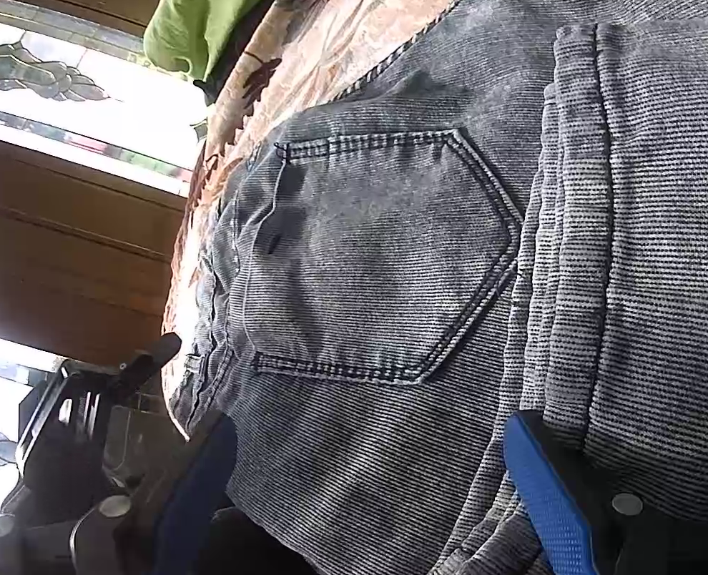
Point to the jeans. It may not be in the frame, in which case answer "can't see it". (608, 222)
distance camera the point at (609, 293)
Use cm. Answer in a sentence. It's 9.1 cm away.
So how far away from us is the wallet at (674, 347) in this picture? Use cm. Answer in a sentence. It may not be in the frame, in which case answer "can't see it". can't see it
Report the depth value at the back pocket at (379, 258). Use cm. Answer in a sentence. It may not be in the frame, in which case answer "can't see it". It's roughly 16.8 cm from the lens.
